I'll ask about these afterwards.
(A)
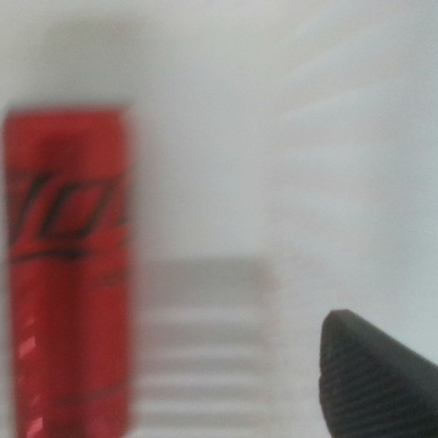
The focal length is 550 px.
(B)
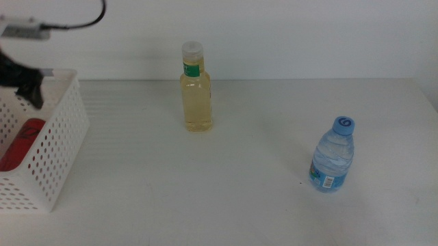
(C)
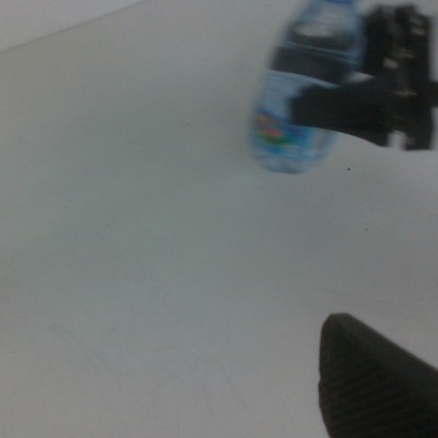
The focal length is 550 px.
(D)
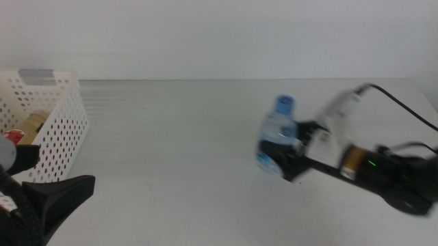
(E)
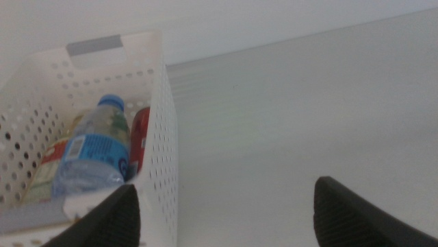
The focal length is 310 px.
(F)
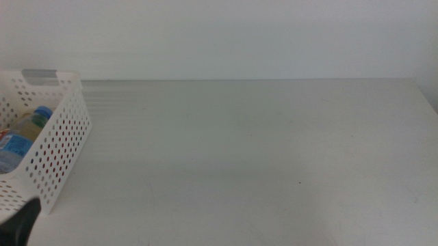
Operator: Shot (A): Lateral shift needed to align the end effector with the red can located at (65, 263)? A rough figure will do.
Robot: Left 3 cm.
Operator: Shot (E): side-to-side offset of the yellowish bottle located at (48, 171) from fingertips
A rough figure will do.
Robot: Left 18 cm.
